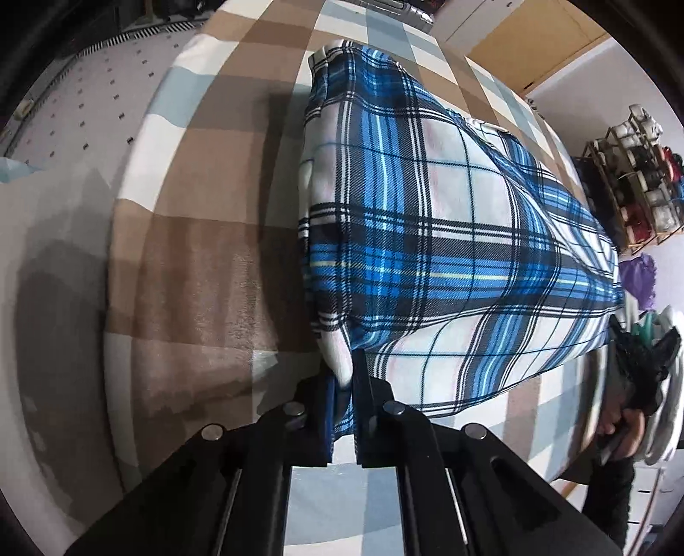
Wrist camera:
1. Find the distance between the checked blanket at (x=222, y=264) and the plaid garment at (x=448, y=240).
A) 7 cm B) 19 cm C) 11 cm D) 4 cm
C
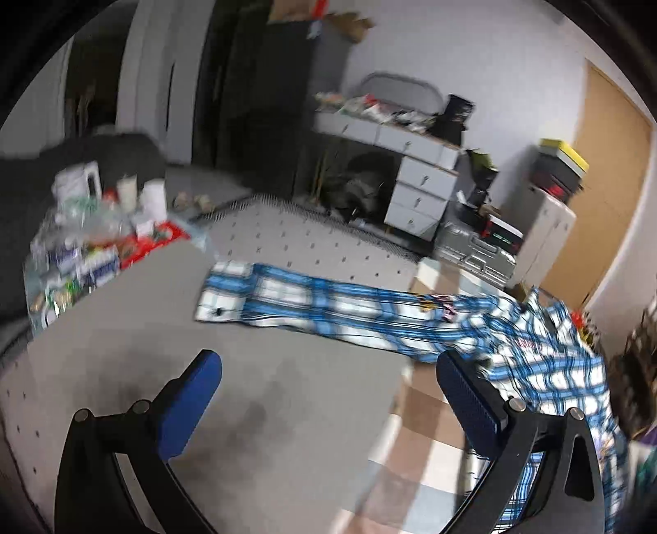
2. Find the distance between the grey mat at (x=164, y=349) and the spot at pixel (x=431, y=419).
A) 32 cm B) 15 cm
A
